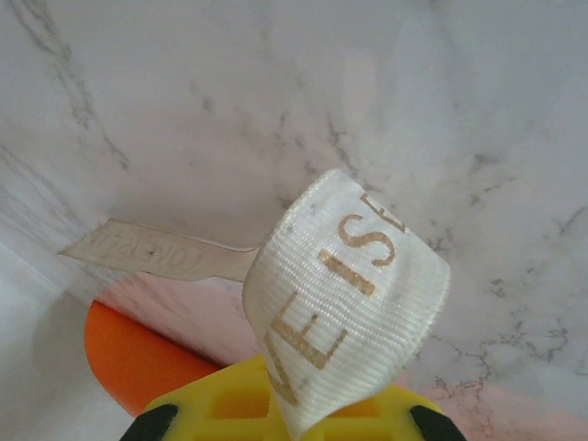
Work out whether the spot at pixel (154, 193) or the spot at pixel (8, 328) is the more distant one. The spot at pixel (8, 328) is further away.
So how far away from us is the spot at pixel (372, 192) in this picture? That's 0.091 m.
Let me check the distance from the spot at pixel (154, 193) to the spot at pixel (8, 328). About 0.438 m apart.
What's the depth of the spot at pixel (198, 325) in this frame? Around 0.299 m.
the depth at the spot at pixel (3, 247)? Close to 0.422 m.
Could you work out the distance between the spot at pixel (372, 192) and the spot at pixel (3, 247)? It comes to 0.483 m.
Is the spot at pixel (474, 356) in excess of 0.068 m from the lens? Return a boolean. True
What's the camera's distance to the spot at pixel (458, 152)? 0.072 m, roughly.
